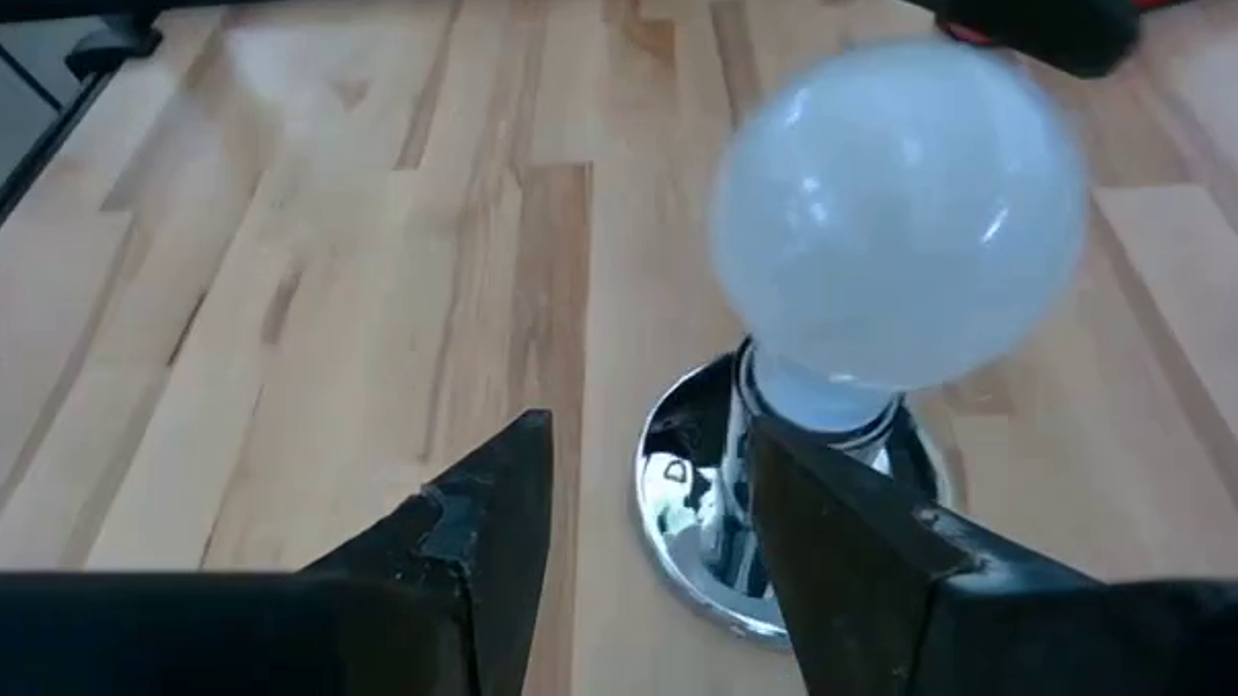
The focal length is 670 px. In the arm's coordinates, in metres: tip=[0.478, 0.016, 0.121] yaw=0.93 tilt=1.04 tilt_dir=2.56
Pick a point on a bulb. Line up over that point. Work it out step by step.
Bulb: pixel (853, 189)
Going straight down, the gripper lands at: (667, 634)
Error right in the picture ≈ 0.035 m
Error up in the picture ≈ 0.031 m
Picture right, in the arm's axes = (cos(yaw), sin(yaw)) = (cos(0.93), sin(0.93)) = (0.598, 0.802)
Picture up, in the arm's axes = (-sin(yaw), cos(yaw)) = (-0.802, 0.598)
Move = error right × picture right + error up × picture up = 0.035 × (0.598, 0.802) + 0.031 × (-0.802, 0.598) = (-0.004, 0.047) m
Target = tip + move = (0.478, 0.016) + (-0.004, 0.047) = (0.474, 0.063) m
Length of the move = √((-0.004)² + 0.047²) = 0.047 m
Lined up already (within 0.02 m)? 0.047 ≥ 0.02, so no
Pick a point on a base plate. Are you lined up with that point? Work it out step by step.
Base plate: pixel (678, 452)
Going straight down, the gripper lands at: (667, 634)
Error right in the picture ≈ 0.007 m
Error up in the picture ≈ 0.055 m
Picture right, in the arm's axes = (cos(yaw), sin(yaw)) = (cos(0.93), sin(0.93)) = (0.598, 0.802)
Picture up, in the arm's axes = (-sin(yaw), cos(yaw)) = (-0.802, 0.598)
Move = error right × picture right + error up × picture up = 0.007 × (0.598, 0.802) + 0.055 × (-0.802, 0.598) = (-0.040, 0.039) m
Target = tip + move = (0.478, 0.016) + (-0.040, 0.039) = (0.438, 0.055) m
Length of the move = √((-0.040)² + 0.039²) = 0.056 m
Lined up (within 0.02 m)? 0.056 ≥ 0.02, so no
